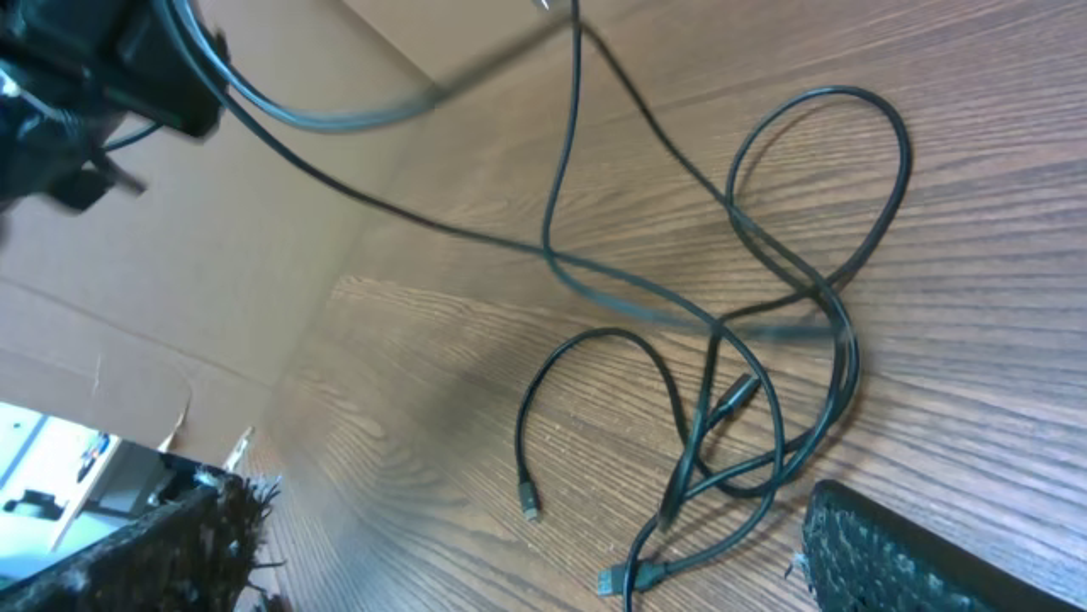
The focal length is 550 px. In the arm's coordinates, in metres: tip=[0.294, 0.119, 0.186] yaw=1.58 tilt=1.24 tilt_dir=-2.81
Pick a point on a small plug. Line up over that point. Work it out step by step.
Small plug: pixel (651, 570)
Going straight down, the gripper lands: below the image
Error right in the image: about -0.104 m
Error up in the image: about 0.041 m
Image right, in the arm's axes = (cos(yaw), sin(yaw)) = (cos(1.58), sin(1.58)) = (-0.009, 1.000)
Image up, in the arm's axes = (-sin(yaw), cos(yaw)) = (-1.000, -0.009)
Move = error right * image right + error up * image up = -0.104 * (-0.009, 1.000) + 0.041 * (-1.000, -0.009) = (-0.040, -0.104) m
Target = tip + move = (0.294, 0.119) + (-0.040, -0.104) = (0.254, 0.015) m
Length of the move = sqrt((-0.040)^2 + (-0.104)^2) = 0.111 m
Lined up before moving (within 0.02 m)? 0.111 >= 0.02, so no
